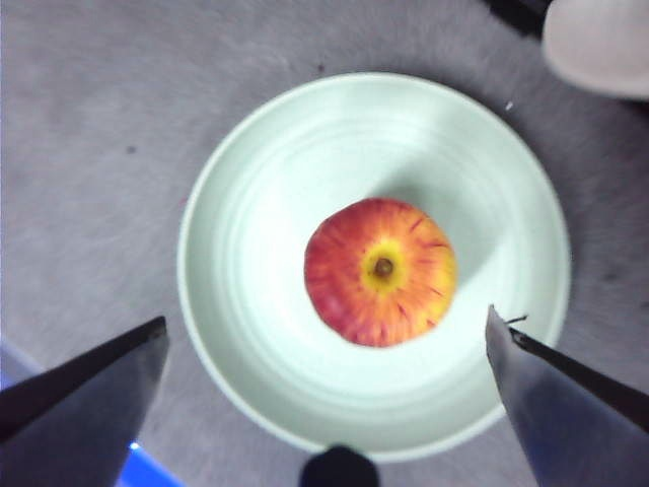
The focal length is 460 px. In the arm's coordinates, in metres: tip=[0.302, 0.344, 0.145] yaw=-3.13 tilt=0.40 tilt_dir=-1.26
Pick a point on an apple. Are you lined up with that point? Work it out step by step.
Apple: pixel (381, 271)
Spot straight below the gripper: (348, 305)
Gap right in the picture ≈ 0.013 m
Gap up in the picture ≈ 0.014 m
Picture right, in the arm's axes = (cos(yaw), sin(yaw)) = (cos(-3.13), sin(-3.13)) = (-1.000, -0.012)
Picture up, in the arm's axes = (-sin(yaw), cos(yaw)) = (0.012, -1.000)
Move = gap right × picture right + gap up × picture up = 0.013 × (-1.000, -0.012) + 0.014 × (0.012, -1.000) = (-0.013, -0.014) m
Target = tip + move = (0.302, 0.344) + (-0.013, -0.014) = (0.289, 0.330) m
Distance to move = √((-0.013)² + (-0.014)²) = 0.019 m
Lined up (within 0.02 m)? 0.019 < 0.02, so yes
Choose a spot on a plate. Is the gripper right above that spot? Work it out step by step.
Plate: pixel (263, 193)
Spot straight below the gripper: (348, 305)
Gap right in the picture ≈ -0.053 m
Gap up in the picture ≈ 0.054 m
Picture right, in the arm's axes = (cos(yaw), sin(yaw)) = (cos(-3.13), sin(-3.13)) = (-1.000, -0.012)
Picture up, in the arm's axes = (-sin(yaw), cos(yaw)) = (0.012, -1.000)
Move = gap right × picture right + gap up × picture up = -0.053 × (-1.000, -0.012) + 0.054 × (0.012, -1.000) = (0.054, -0.053) m
Target = tip + move = (0.302, 0.344) + (0.054, -0.053) = (0.356, 0.291) m
Distance to move = √(0.054² + (-0.053)²) = 0.076 m
Lined up (within 0.02 m)? 0.076 ≥ 0.02, so no
